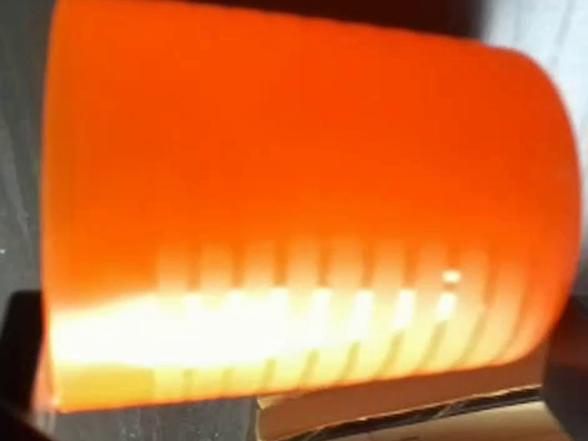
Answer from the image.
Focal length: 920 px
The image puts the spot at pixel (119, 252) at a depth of 5 inches.
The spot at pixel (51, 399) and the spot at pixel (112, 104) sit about 2 inches from each other.
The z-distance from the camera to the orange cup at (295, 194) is 5 inches.
